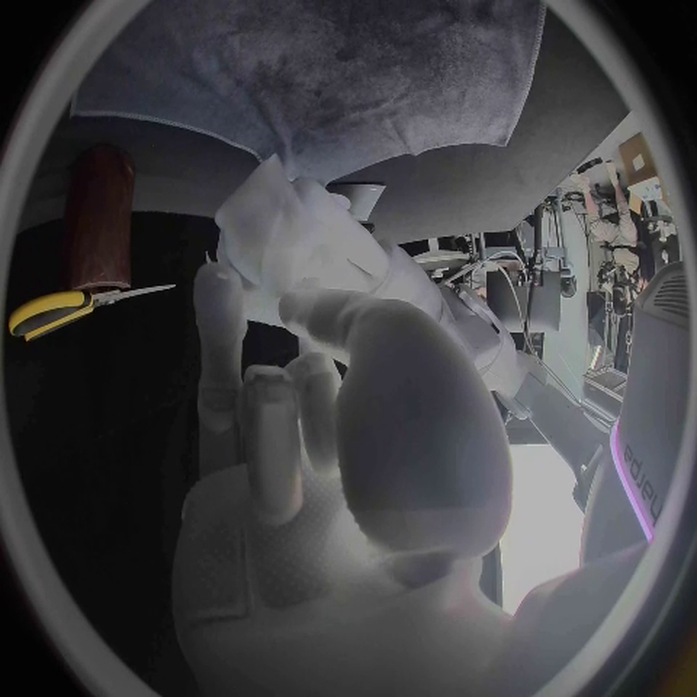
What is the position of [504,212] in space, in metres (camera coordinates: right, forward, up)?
(0.405, 0.345, 0.274)

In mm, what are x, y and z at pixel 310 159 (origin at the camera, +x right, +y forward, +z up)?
(-43, 201, 193)

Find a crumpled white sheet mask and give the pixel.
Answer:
(273,218)

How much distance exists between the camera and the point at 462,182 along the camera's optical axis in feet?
0.857

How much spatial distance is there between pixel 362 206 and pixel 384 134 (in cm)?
18.4

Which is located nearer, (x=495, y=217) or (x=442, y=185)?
(x=442, y=185)

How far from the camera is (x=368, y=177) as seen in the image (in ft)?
0.865

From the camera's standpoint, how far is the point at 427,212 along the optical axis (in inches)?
15.66

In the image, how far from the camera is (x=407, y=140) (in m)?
0.177

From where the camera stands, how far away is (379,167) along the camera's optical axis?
0.781ft

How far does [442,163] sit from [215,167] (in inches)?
12.30

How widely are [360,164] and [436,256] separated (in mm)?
1450

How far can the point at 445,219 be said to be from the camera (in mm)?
433

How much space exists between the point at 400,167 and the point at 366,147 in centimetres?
7.5

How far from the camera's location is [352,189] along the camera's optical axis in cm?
28.8

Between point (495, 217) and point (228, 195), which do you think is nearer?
point (228, 195)

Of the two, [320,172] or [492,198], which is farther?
[492,198]

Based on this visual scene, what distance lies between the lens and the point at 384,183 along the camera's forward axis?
0.283 m
